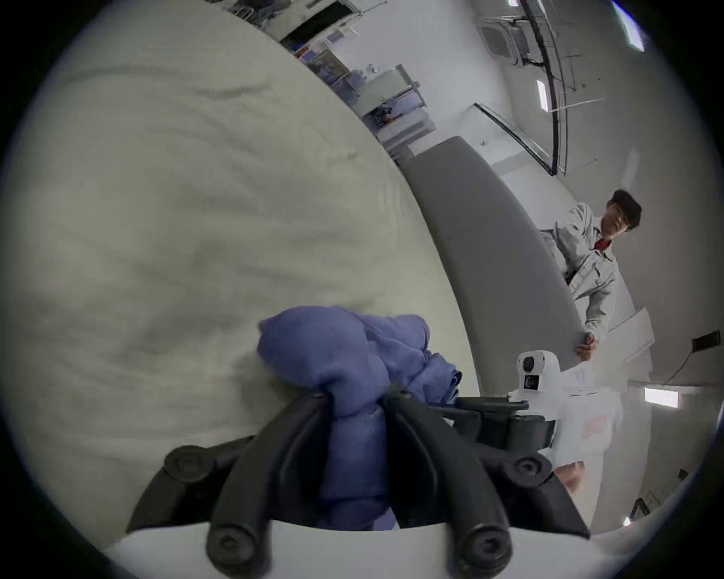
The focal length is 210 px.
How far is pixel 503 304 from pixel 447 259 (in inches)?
13.31

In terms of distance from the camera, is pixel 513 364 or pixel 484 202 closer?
pixel 513 364

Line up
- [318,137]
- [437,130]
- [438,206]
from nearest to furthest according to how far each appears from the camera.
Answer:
[318,137] < [438,206] < [437,130]

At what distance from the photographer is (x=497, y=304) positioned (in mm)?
767

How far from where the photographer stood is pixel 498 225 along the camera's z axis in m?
0.827

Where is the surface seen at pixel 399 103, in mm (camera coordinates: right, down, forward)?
(1263, -6402, 5431)

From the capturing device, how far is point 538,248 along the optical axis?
27.43 inches

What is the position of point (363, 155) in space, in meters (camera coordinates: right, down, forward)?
(0.003, -0.372, 0.513)

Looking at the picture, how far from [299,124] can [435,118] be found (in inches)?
324.11

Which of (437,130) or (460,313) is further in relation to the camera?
(437,130)

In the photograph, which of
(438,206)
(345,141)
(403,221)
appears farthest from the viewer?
(438,206)

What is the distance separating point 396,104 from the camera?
5.447m

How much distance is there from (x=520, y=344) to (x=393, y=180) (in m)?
0.807

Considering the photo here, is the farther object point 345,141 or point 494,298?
point 494,298

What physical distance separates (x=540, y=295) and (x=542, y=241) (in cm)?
23.8

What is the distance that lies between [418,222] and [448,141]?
82.8 cm

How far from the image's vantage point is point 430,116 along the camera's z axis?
215.94 inches

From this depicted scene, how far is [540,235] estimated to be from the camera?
70.7 centimetres

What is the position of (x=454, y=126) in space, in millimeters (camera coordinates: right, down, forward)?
(3343, -5961, 5826)

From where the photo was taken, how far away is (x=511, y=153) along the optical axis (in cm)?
556.0

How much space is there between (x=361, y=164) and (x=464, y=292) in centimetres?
68.4

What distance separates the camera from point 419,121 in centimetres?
486.8

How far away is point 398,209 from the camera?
0.580 m
